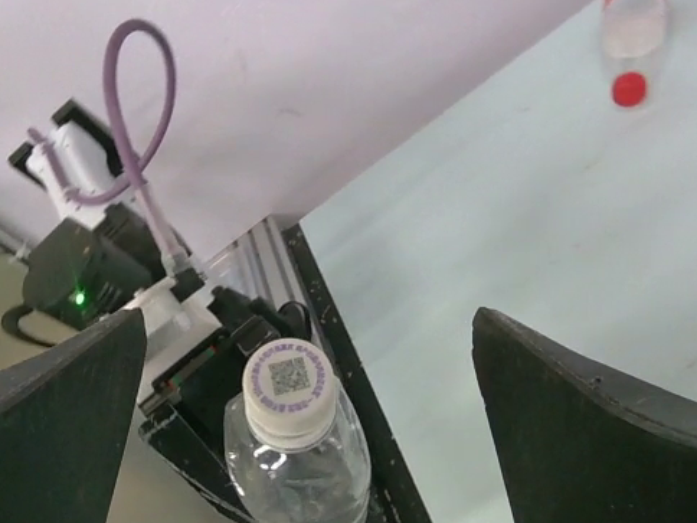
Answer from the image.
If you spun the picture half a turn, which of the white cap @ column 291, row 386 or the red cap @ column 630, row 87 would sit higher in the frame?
the white cap

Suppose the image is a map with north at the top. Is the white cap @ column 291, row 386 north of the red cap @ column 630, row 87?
no

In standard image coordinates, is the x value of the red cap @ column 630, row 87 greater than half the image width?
yes

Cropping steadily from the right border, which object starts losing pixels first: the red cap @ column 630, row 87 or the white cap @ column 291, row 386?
the red cap

